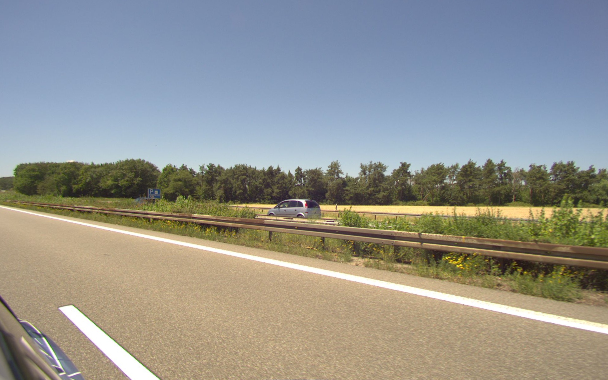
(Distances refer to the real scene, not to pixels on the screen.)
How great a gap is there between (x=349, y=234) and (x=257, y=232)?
4.19 meters

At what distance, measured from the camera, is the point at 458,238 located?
569cm

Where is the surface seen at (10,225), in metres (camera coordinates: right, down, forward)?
(-14.00, 1.75, 15.32)

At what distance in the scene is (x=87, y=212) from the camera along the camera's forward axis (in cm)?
2164

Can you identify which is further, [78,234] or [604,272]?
[78,234]

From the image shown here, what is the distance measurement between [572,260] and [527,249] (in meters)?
0.56

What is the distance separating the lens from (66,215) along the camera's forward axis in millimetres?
21715

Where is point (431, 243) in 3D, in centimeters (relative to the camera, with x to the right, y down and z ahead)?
(252, 101, 602)

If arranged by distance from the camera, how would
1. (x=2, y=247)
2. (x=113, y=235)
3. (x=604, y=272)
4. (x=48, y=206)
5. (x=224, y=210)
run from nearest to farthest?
(x=604, y=272) → (x=2, y=247) → (x=113, y=235) → (x=224, y=210) → (x=48, y=206)

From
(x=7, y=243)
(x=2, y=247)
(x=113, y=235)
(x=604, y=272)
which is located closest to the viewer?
(x=604, y=272)

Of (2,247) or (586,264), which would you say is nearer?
(586,264)

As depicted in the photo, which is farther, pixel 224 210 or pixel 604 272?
pixel 224 210

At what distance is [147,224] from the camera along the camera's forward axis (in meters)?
14.3

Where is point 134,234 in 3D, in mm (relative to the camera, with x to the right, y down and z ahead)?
(-6091, 1629, 11682)

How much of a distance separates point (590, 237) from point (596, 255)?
0.39 m

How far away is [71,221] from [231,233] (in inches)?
439

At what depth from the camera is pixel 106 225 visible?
15.3 m

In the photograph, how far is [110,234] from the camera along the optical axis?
11647 millimetres

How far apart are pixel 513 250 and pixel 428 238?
4.44 feet

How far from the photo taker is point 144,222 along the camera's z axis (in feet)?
47.8

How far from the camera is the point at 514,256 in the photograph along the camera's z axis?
515cm

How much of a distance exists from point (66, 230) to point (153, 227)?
359 cm

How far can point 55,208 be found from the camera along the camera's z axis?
2614 centimetres
